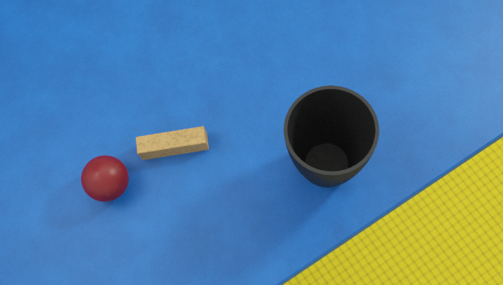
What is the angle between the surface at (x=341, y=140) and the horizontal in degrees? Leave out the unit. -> 77
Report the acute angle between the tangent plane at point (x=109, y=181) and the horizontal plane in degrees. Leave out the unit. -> 37
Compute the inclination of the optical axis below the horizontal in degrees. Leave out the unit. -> 71
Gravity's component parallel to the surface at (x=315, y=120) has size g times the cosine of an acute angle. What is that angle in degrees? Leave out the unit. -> 9
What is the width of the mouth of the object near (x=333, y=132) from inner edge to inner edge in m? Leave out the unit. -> 0.091
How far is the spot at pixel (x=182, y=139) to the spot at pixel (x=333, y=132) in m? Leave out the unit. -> 0.184
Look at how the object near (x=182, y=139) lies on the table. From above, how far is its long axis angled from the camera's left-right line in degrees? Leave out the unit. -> 8
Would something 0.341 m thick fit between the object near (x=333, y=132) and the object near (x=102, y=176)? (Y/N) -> N
